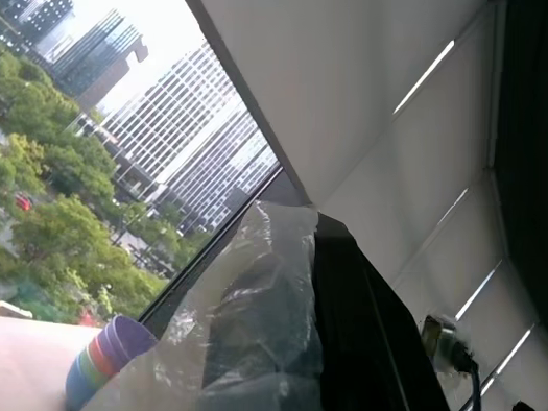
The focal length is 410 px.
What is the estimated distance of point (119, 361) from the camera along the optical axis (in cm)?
59.5

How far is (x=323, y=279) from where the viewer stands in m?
0.072

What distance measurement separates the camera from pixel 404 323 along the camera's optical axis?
0.221 ft

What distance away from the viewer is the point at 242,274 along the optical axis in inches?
2.93

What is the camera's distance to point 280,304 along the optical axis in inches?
2.77

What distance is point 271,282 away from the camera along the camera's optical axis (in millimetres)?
71

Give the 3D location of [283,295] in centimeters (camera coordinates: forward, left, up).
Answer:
(7.1, -0.2, -1.5)

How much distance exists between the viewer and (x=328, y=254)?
7.7 cm

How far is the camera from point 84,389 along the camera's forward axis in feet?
1.943

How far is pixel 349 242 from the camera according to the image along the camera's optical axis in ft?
0.264
